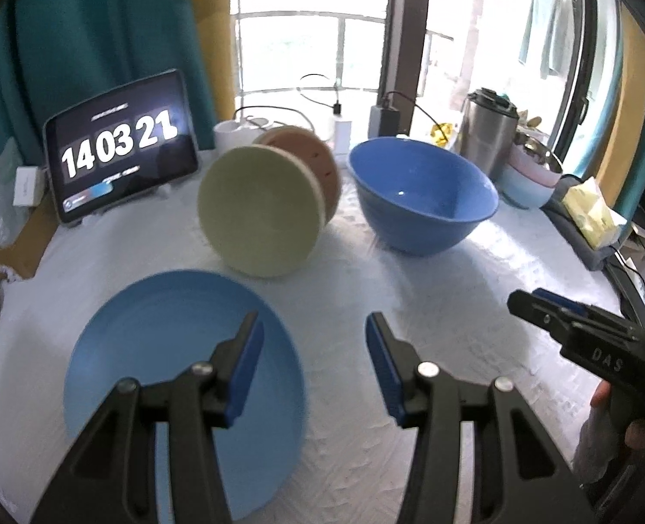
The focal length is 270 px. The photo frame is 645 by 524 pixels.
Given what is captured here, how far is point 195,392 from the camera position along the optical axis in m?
0.065

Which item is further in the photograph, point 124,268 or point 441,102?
point 441,102

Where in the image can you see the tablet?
(121, 147)

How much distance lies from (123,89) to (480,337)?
0.541 metres

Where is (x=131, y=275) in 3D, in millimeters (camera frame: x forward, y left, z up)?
(227, 200, -16)

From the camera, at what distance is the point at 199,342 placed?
185 millimetres

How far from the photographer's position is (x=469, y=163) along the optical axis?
0.871 feet

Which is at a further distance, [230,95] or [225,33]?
[230,95]

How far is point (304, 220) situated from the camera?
20.5cm

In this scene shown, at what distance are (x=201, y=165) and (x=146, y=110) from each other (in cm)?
12.7

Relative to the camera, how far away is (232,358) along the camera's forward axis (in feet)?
0.274

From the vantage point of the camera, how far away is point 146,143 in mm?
287

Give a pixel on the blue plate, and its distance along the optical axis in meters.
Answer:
[149, 363], 0.168 meters

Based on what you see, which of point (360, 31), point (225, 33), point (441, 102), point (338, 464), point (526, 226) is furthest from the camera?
point (441, 102)

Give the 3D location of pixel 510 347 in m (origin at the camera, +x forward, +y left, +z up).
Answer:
(0.201, -0.184, -0.085)

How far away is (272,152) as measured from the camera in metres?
0.187

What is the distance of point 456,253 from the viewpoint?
28.0 centimetres

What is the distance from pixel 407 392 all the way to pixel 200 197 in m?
0.222

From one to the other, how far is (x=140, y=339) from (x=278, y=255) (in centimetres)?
14.3
